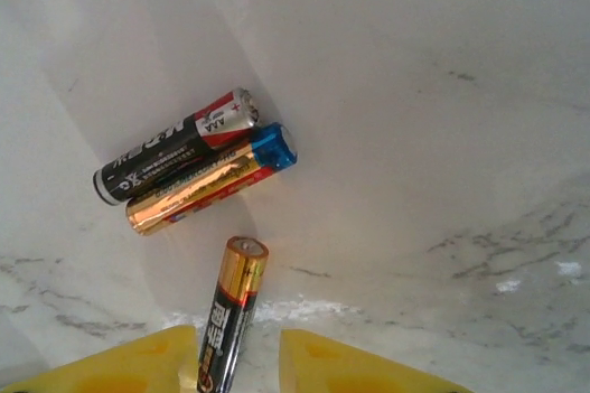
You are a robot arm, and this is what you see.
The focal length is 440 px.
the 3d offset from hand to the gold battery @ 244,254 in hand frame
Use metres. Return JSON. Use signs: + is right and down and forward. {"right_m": 0.001, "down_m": -0.013, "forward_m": 0.016}
